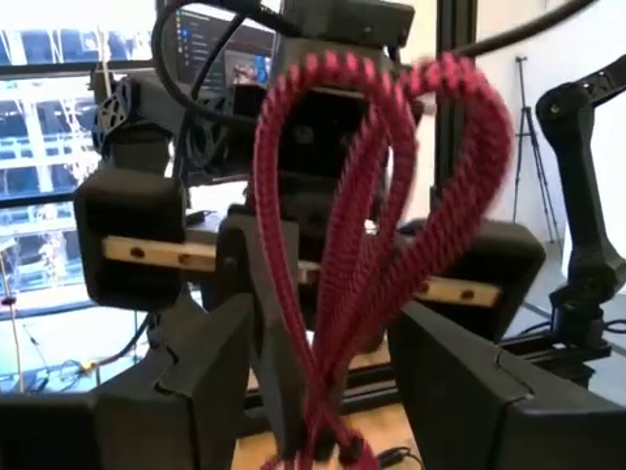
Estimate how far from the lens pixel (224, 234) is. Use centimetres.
Estimated at 15.8 centimetres.

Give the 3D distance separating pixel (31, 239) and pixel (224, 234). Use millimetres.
3339 millimetres

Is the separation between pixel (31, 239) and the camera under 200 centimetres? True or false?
false

